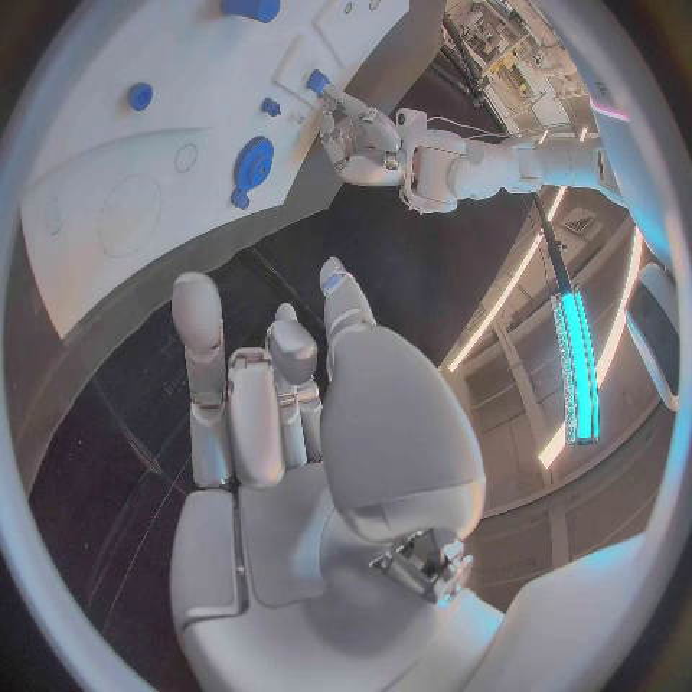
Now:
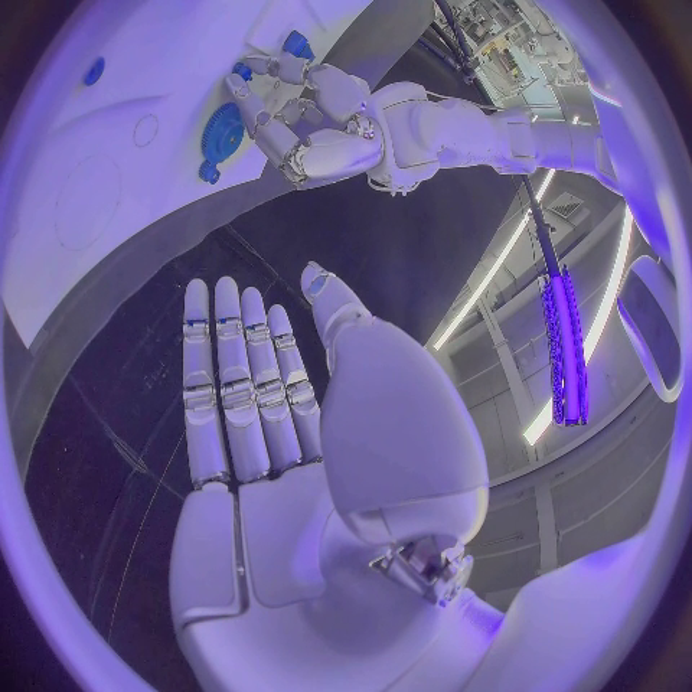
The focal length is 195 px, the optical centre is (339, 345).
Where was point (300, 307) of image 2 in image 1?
[316, 325]
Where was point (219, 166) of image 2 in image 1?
[249, 193]
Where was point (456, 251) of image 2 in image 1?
[470, 272]
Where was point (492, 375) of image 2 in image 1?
[507, 397]
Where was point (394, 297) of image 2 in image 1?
[409, 319]
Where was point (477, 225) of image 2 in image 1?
[491, 246]
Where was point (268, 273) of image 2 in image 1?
[288, 292]
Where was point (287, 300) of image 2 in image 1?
[304, 317]
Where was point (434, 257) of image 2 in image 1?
[448, 279]
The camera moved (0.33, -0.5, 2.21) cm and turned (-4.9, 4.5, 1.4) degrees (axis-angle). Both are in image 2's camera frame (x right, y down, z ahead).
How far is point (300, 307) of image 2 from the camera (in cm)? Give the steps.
In image 1: (316, 325)
Lens distortion: too large to triangulate
Depth by eye ~ 90.6 cm
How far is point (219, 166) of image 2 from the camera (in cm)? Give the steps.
In image 1: (249, 193)
Lens distortion: too large to triangulate
Depth by eye ~ 19.2 cm
